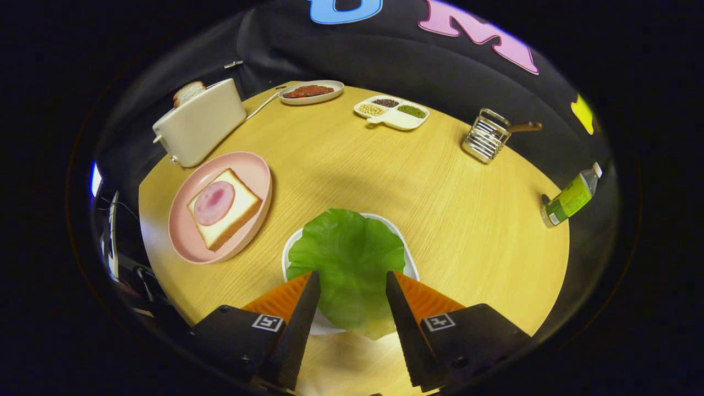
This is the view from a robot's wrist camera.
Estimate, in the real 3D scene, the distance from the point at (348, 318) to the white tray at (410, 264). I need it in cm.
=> 9.7
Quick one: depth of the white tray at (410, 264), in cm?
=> 18.9
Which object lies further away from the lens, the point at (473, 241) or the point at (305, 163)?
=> point at (305, 163)
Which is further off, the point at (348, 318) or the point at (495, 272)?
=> point at (495, 272)
